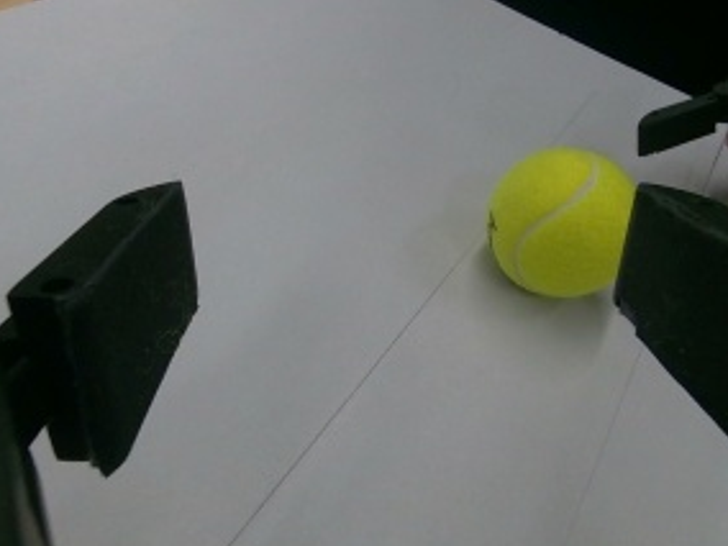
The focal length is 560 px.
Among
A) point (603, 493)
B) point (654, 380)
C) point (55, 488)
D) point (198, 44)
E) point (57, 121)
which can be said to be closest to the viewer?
point (55, 488)

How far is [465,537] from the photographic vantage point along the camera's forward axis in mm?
191

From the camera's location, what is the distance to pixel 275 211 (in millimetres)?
266

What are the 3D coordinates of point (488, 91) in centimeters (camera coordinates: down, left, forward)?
(-12.3, -8.4, 37.2)

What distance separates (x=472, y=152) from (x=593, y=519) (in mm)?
203

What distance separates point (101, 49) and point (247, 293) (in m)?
0.19

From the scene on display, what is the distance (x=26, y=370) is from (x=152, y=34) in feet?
1.06

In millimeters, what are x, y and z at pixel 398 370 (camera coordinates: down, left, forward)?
(39, -14, 225)

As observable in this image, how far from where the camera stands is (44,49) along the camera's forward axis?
31.0cm

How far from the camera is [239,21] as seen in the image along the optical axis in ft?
1.20

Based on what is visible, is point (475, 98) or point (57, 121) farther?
point (475, 98)

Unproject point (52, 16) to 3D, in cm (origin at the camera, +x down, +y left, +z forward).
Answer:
(-15.4, 18.7, 33.2)

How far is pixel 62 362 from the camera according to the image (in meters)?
0.07

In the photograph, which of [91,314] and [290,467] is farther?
[290,467]

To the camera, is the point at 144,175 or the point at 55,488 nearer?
the point at 55,488

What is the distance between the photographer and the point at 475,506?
198mm

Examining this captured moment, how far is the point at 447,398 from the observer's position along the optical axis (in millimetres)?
222

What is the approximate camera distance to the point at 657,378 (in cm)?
25.0

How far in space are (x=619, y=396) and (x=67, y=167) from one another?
26.9 cm

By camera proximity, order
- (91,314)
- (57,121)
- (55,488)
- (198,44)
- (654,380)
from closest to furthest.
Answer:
1. (91,314)
2. (55,488)
3. (654,380)
4. (57,121)
5. (198,44)

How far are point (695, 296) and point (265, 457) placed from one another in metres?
0.15

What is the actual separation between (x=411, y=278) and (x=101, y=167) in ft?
0.51

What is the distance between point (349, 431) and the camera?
20.6cm
